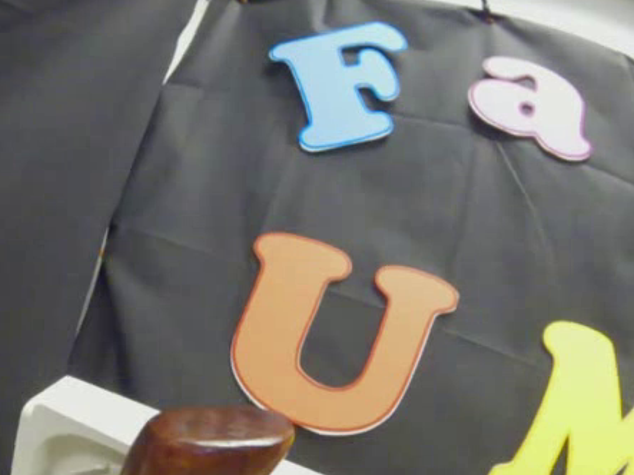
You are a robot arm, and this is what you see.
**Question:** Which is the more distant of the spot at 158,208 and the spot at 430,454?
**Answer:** The spot at 158,208.

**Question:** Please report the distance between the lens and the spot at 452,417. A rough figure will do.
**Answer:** 60 cm.

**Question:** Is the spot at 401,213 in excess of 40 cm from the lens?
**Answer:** Yes.

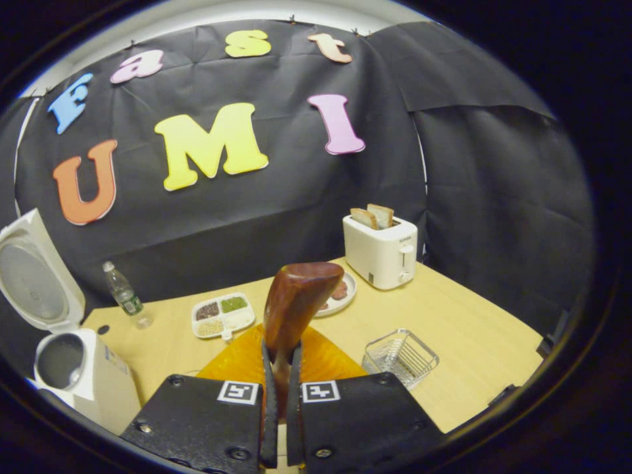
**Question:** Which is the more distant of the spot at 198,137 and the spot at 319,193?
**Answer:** The spot at 319,193.

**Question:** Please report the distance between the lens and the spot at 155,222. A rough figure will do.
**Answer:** 54 cm.

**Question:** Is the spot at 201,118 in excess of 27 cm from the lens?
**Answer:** Yes.

